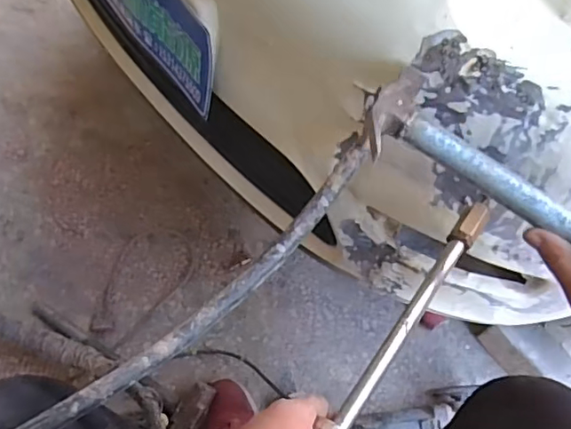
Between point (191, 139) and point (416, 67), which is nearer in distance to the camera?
point (416, 67)

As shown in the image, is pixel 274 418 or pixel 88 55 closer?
pixel 274 418

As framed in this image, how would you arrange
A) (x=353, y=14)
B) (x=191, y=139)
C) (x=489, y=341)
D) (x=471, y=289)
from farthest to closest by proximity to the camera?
(x=489, y=341) → (x=191, y=139) → (x=471, y=289) → (x=353, y=14)

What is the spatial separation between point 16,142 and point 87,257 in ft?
1.15

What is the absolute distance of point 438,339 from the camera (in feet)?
3.45

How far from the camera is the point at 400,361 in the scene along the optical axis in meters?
1.03

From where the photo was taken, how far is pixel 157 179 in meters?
1.23

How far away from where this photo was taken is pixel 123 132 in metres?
1.29

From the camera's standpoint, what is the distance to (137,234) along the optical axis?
3.793 ft

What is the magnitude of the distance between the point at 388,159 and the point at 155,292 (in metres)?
0.64

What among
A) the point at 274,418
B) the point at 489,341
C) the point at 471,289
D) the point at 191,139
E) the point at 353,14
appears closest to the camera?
the point at 274,418

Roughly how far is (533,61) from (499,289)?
31.6 cm

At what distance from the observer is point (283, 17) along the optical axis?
62.3 centimetres

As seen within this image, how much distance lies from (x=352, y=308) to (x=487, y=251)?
484mm

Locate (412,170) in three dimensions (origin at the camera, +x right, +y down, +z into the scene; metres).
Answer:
(0.133, -0.043, 0.601)

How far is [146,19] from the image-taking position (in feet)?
2.52

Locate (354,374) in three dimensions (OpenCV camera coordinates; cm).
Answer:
(12.8, 30.0, 101.8)

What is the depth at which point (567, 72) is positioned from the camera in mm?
480

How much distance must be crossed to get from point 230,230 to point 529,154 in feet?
2.42

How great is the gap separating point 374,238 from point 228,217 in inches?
20.36

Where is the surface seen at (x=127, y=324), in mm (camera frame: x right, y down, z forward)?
(-308, 217, 1059)

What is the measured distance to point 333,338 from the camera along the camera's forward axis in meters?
1.05

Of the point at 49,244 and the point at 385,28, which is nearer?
the point at 385,28
